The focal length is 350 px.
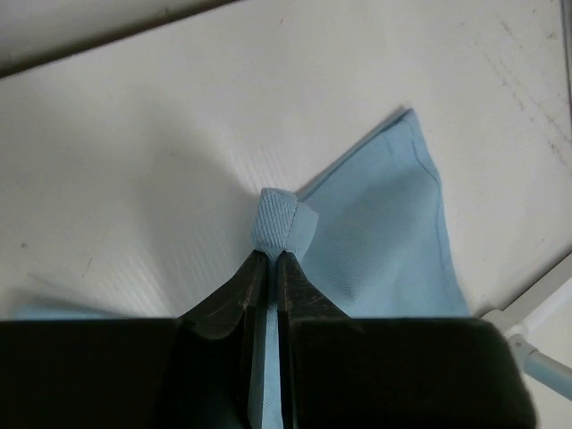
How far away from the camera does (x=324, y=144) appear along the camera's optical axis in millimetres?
236

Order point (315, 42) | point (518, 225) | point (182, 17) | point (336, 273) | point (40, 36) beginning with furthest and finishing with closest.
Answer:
point (518, 225) > point (336, 273) > point (315, 42) > point (182, 17) > point (40, 36)

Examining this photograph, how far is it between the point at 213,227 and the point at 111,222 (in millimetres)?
56

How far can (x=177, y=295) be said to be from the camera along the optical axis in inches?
8.38

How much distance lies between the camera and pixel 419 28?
25.1 cm

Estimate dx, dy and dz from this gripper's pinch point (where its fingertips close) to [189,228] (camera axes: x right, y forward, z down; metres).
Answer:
(-0.054, 0.059, -0.011)

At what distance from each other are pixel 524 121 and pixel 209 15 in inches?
11.37

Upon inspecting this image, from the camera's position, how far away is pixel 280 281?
0.106 metres

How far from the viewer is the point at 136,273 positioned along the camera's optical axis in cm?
20.1

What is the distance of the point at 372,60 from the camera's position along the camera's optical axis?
9.44 inches

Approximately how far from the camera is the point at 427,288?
300mm

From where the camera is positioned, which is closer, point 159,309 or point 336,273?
point 159,309

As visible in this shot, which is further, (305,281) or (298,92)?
(298,92)

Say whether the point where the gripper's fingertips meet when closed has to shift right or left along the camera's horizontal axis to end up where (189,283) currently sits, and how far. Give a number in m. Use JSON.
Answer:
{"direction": "left", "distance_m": 0.055}

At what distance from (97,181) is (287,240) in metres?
0.113

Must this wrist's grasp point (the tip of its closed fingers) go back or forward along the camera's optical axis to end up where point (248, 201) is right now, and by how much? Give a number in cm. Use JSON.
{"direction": "forward", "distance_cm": 7.2}

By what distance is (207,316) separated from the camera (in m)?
0.078

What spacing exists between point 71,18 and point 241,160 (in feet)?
0.361

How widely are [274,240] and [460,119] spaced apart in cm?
22.3

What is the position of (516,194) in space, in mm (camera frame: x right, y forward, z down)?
(217, 331, -24)

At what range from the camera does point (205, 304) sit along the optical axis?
0.088 metres

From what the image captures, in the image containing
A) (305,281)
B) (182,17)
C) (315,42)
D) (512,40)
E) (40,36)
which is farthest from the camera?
(512,40)

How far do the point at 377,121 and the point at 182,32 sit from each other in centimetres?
14.0

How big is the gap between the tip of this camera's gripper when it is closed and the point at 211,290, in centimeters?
8.6

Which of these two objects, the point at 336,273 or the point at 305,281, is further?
the point at 336,273

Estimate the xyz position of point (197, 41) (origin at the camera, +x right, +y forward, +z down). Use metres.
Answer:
(-0.050, 0.193, -0.099)

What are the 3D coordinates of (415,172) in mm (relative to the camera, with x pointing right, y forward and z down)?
(98, 271, -37)
